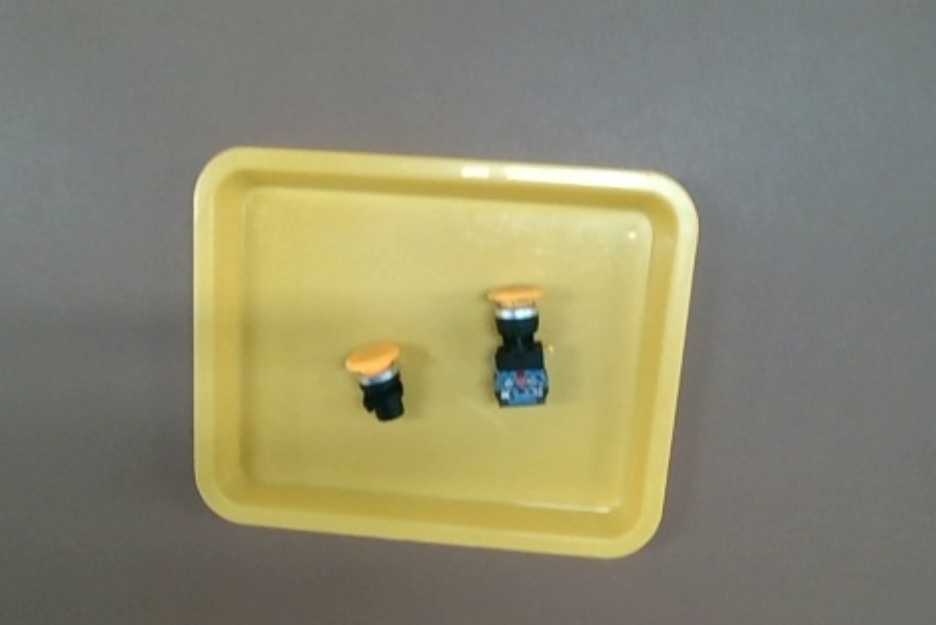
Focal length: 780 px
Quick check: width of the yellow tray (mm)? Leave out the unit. 333
